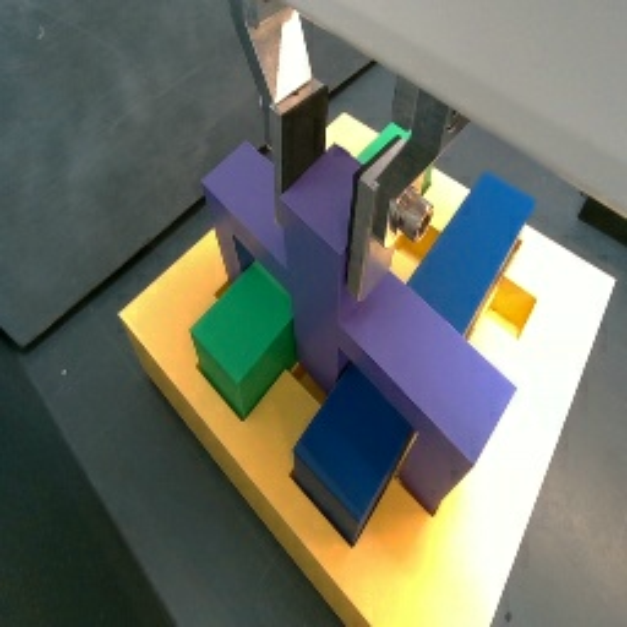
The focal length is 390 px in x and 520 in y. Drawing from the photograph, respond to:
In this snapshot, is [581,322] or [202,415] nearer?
[202,415]

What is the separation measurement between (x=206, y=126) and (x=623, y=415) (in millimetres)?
377

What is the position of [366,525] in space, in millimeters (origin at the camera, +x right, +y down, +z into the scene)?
(28, 73, 179)

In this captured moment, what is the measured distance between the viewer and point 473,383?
14.3cm

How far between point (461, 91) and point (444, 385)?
0.308ft

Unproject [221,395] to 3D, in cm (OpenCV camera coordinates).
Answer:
(-4.7, 3.3, 21.6)

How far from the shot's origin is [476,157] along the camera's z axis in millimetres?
404

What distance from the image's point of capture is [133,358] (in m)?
0.284

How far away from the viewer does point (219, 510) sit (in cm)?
23.2

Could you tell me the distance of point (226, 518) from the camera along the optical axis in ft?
0.755

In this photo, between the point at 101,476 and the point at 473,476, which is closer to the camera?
the point at 473,476

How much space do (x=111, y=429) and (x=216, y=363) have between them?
0.117 meters

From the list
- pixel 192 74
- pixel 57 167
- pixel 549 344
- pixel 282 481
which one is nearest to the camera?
pixel 282 481

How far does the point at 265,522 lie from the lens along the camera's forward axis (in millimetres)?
221

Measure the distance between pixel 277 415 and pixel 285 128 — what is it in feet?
0.384

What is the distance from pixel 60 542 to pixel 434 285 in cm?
20.9

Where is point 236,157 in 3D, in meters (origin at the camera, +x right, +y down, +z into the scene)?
(-0.036, -0.062, 0.199)

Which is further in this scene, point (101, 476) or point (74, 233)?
point (74, 233)

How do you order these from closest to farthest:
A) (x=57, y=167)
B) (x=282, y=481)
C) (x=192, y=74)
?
(x=282, y=481) → (x=57, y=167) → (x=192, y=74)

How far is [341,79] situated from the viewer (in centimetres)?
45.5

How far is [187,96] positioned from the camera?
0.347 meters

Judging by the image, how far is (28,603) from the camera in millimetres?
134

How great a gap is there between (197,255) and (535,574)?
0.830ft
